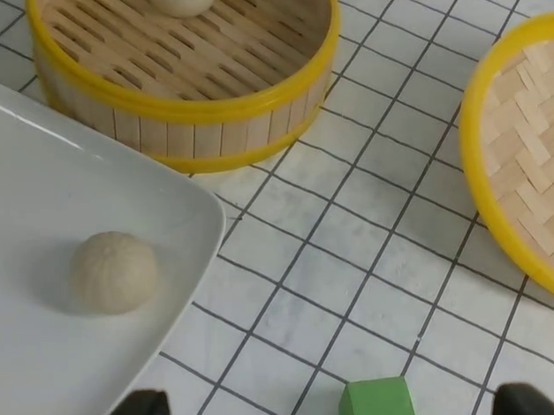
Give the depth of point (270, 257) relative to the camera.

53.8 centimeters

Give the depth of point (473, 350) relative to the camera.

51.0 centimeters

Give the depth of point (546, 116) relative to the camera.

58.1 centimeters

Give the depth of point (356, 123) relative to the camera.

62.2 centimeters

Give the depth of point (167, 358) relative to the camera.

48.5 centimeters

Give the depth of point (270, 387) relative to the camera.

48.1 centimeters

